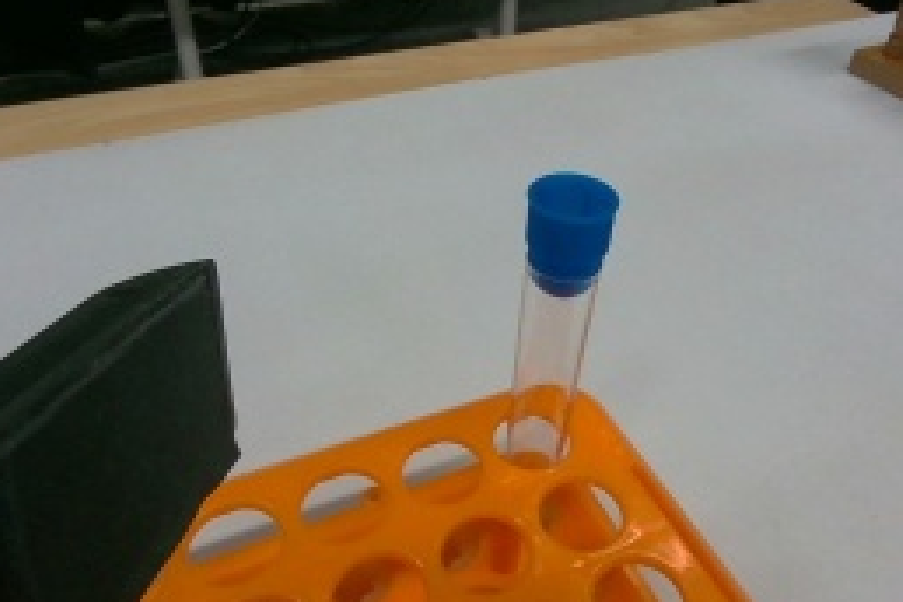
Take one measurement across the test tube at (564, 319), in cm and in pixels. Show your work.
Physical span: about 1.5 cm
Edges: (518, 315), (591, 322)
Span in pixels = sqrt((591 - 518)^2 + (322 - 315)^2) = 73 px
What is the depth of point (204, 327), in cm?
8.0
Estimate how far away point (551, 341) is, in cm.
15.5
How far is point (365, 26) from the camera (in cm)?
205.1
